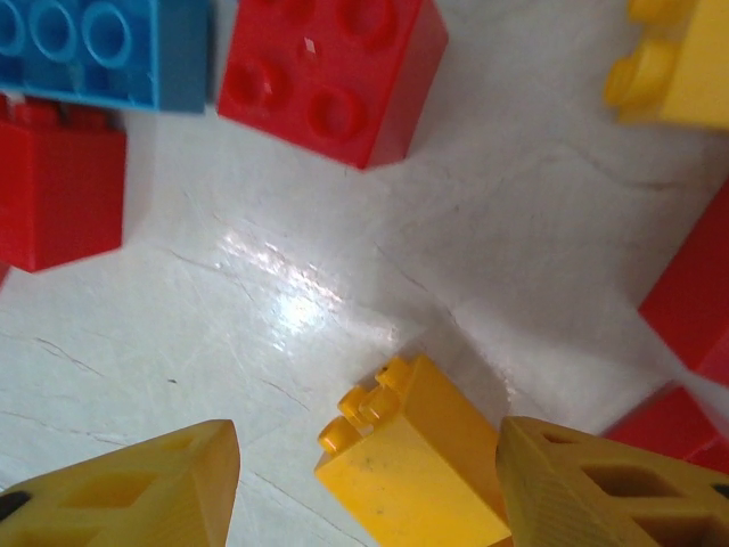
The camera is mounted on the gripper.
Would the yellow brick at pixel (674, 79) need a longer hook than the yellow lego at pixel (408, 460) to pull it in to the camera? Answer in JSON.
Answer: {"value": "no"}
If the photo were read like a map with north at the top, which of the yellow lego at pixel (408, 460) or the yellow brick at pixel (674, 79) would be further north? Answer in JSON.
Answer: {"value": "the yellow brick"}
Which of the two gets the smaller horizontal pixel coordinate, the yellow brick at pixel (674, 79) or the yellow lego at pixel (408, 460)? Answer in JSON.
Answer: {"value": "the yellow lego"}
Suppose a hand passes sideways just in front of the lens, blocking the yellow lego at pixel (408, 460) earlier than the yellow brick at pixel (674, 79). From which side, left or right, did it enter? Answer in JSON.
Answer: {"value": "left"}
